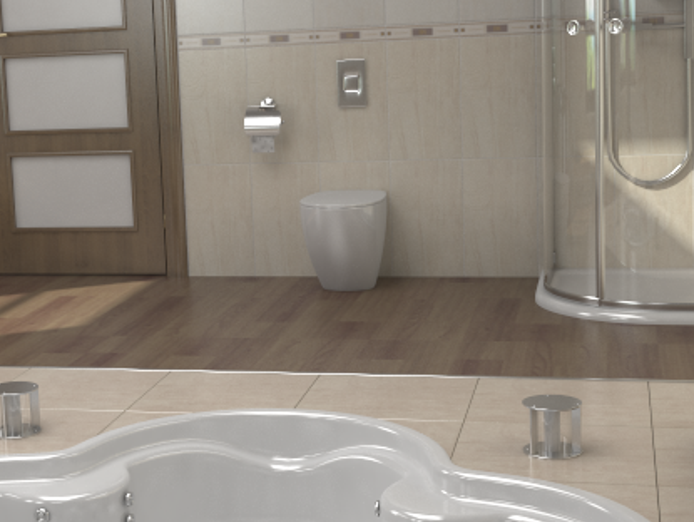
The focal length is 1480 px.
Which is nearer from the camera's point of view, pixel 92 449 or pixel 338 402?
pixel 92 449

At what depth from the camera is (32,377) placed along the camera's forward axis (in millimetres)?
4843

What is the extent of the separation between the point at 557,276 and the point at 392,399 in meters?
1.41

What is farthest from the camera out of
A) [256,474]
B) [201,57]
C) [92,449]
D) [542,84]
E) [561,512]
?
[201,57]

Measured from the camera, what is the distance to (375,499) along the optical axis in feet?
13.5

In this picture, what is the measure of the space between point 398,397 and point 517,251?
77.9 inches

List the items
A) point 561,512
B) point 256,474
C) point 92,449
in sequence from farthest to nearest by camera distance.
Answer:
point 256,474 → point 92,449 → point 561,512

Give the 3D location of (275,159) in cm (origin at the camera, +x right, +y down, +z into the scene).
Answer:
(-31, -44, 645)

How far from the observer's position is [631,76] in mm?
5314

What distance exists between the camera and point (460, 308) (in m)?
5.76

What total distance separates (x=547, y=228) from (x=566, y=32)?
0.75 meters

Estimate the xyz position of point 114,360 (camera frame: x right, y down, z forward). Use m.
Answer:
(-0.80, 0.34, 5.05)

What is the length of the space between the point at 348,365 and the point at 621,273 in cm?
114

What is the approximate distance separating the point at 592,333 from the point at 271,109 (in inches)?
72.8

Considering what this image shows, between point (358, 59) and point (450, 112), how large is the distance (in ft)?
1.46

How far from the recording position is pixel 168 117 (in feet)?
21.3

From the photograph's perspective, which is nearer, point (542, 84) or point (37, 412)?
point (37, 412)

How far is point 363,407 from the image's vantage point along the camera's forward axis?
14.4 ft

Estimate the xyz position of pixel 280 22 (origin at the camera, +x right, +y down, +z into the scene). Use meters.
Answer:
(-0.29, -1.02, 6.34)

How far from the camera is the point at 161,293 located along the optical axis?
6.23 metres

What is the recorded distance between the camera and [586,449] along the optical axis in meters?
3.96

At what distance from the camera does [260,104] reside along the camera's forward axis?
6.42 m

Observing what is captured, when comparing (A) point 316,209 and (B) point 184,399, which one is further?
(A) point 316,209
